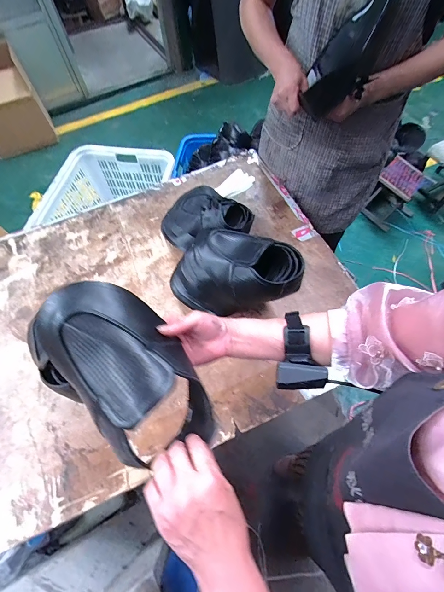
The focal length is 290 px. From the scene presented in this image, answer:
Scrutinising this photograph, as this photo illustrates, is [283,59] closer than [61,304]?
No

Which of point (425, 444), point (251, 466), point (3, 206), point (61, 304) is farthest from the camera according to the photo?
point (3, 206)

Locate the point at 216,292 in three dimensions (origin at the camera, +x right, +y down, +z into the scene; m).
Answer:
(-0.012, -0.008, 0.653)

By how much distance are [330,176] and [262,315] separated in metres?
0.47

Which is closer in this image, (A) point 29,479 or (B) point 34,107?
(A) point 29,479

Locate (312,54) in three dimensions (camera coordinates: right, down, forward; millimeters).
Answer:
(197, -525, 632)

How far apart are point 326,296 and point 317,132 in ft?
1.44

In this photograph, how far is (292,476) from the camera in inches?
45.16

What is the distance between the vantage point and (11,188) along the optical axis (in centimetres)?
212.6

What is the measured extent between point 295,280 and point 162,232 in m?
0.48

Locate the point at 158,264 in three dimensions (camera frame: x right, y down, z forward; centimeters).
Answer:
(-18.3, -9.1, 83.6)

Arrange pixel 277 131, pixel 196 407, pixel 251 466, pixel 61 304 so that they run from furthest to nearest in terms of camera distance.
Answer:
pixel 251 466
pixel 277 131
pixel 196 407
pixel 61 304

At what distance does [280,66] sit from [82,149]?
1262 millimetres

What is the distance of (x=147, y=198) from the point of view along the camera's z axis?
964 mm

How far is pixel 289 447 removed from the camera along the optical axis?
3.898 ft

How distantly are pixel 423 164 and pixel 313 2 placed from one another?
4.847 feet

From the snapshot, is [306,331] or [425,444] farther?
[306,331]

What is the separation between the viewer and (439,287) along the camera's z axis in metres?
1.50

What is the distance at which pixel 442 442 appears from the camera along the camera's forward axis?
22.0 centimetres

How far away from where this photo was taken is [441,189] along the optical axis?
1.67 meters

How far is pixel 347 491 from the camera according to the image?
31.2cm

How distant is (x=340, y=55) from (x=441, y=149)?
1.51 m

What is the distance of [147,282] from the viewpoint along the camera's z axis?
81.2cm
